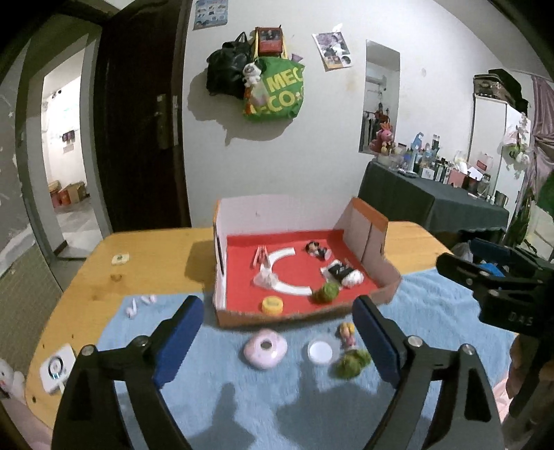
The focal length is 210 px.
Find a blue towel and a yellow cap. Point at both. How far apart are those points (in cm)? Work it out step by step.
Blue towel: at (433, 312), depth ≈ 28.1 cm
Yellow cap: at (272, 305), depth ≈ 28.1 cm
Gap in the image plane ≈ 27.9 cm
Depth gap = 28.1 - 28.1 = 0.0 cm
Straight-line distance = sqrt(gap in the image plane^2 + depth gap^2) = sqrt(27.9^2 + 0.0^2) = 27.9 cm
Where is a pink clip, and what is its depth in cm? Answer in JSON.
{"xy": [260, 255], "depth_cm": 39.6}
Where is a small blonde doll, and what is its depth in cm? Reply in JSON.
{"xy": [347, 334], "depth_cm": 25.2}
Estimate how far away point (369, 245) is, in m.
0.377
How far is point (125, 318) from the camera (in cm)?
25.1
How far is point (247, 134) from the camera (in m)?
1.136
